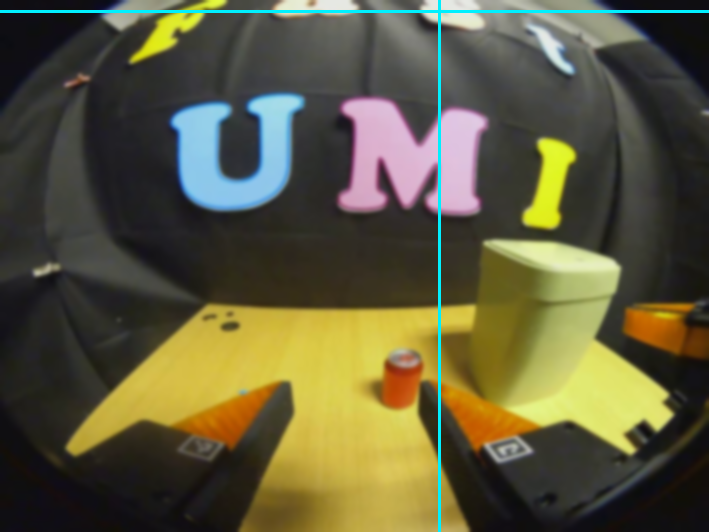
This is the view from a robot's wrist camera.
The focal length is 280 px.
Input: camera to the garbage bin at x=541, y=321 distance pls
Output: 10.6 inches.
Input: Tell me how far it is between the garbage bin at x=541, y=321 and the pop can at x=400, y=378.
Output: 8.6 inches.
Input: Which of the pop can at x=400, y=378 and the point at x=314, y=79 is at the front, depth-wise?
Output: The pop can at x=400, y=378.
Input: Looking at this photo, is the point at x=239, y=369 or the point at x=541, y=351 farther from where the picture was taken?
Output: The point at x=239, y=369.
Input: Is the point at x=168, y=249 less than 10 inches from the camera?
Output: Nope.
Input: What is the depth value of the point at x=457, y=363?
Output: 19.4 inches.
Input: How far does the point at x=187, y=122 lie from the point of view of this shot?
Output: 19.3 inches.
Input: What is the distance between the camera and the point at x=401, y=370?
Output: 14.2 inches.
